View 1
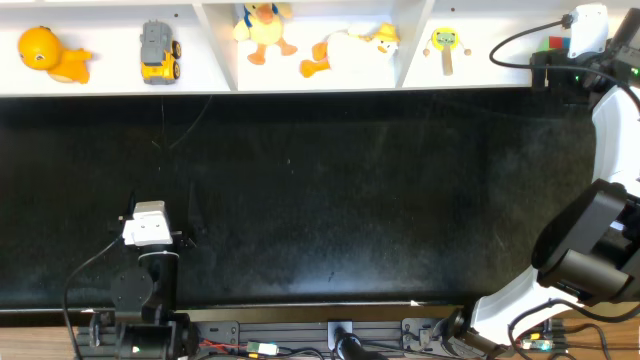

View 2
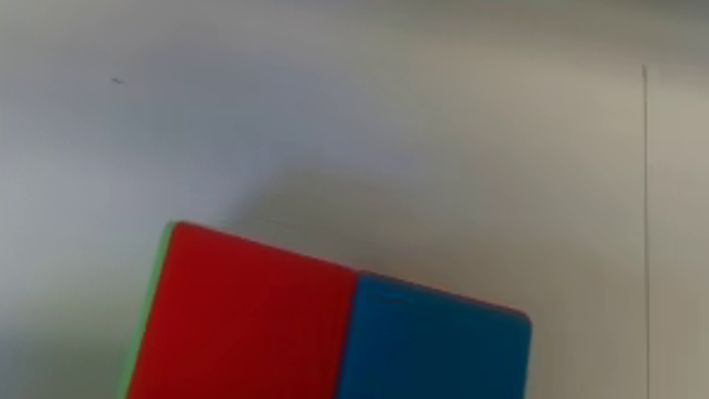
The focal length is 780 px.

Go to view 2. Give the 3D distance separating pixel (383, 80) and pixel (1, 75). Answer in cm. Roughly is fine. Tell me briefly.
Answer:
The distance is about 8 centimetres.
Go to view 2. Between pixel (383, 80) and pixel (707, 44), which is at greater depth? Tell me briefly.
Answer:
I think pixel (707, 44).
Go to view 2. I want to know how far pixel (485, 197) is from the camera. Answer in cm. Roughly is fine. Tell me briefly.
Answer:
18 centimetres.
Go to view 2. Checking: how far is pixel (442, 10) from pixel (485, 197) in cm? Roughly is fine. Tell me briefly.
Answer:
I get 5 centimetres.
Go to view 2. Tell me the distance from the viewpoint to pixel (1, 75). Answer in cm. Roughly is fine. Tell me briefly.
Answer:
Looks like 15 centimetres.
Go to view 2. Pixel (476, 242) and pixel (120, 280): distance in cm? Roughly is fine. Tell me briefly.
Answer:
It comes to 8 centimetres.
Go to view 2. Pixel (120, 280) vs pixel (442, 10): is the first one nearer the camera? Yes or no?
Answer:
yes
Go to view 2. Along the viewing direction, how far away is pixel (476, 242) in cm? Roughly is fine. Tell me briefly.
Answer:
Estimated at 17 centimetres.
